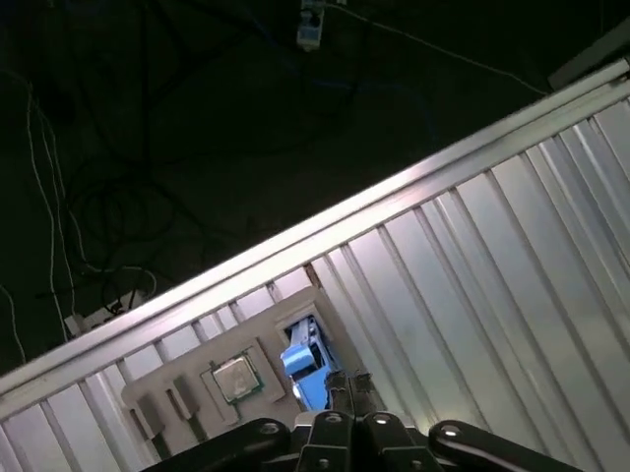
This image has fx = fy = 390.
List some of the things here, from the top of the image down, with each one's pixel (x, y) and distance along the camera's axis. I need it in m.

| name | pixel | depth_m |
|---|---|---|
| white power strip | [310, 28] | 1.206 |
| black cable | [112, 209] | 1.197 |
| white power strip | [77, 324] | 1.137 |

